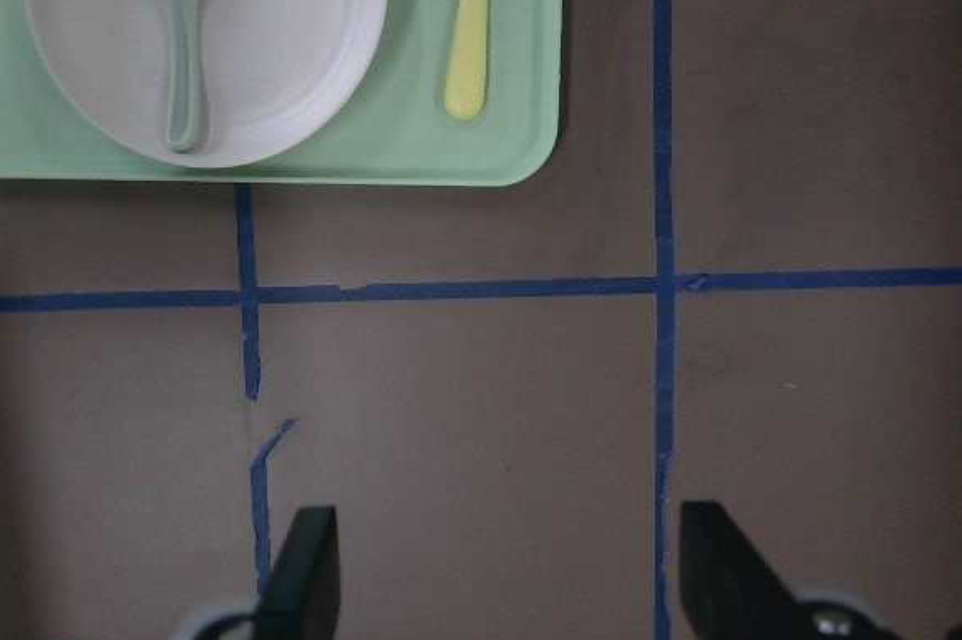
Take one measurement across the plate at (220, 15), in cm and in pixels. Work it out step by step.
Real span ≈ 19.4 cm
Opposite edges: (27, 15), (383, 15)
Apparent span = 383 − 27 = 356 px
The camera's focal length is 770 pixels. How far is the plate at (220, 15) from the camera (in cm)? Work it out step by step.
Depth = focal length × real span / apparent span = 770 × 19.4 / 356 = 42.0 cm
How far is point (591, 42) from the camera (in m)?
0.433
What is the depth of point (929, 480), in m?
0.455
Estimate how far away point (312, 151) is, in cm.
44.6
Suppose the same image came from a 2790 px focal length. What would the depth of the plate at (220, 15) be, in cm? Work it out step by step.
Depth = focal length × real span / apparent span = 2790 × 19.4 / 356 = 152.0 cm
